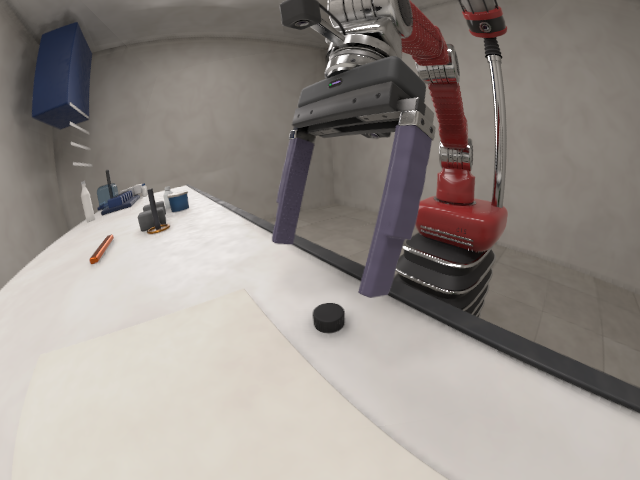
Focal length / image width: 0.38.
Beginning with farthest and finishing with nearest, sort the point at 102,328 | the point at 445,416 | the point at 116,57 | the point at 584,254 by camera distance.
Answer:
the point at 116,57 → the point at 584,254 → the point at 102,328 → the point at 445,416

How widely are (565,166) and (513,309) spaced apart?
1.624 m

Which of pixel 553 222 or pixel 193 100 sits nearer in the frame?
pixel 553 222

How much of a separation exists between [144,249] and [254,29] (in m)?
3.778

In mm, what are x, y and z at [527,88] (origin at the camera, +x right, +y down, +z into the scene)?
(2143, -1565, 1472)

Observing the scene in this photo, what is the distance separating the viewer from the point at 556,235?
167.7cm

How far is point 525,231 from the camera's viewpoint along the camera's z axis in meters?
1.993

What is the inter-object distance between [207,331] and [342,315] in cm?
15.1

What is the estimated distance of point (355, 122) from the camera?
0.192 m

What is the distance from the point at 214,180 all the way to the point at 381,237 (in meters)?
3.575

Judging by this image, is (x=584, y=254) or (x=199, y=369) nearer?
(x=199, y=369)

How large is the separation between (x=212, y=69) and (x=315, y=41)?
1.851 m

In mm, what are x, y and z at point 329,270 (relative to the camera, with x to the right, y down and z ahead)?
(14, 46, 366)

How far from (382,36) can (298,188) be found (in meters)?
0.182

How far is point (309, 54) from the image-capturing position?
3.461 m

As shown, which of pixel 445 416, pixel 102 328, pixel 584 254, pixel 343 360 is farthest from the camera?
pixel 584 254

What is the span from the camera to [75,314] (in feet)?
0.790

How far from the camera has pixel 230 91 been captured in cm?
295.7

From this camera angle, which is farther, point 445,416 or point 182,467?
point 445,416

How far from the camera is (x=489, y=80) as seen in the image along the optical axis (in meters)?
1.784

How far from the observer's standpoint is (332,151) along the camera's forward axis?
14.168ft

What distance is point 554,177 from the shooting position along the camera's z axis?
5.134ft

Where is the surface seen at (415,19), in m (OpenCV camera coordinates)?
(0.124, -0.287, 0.203)
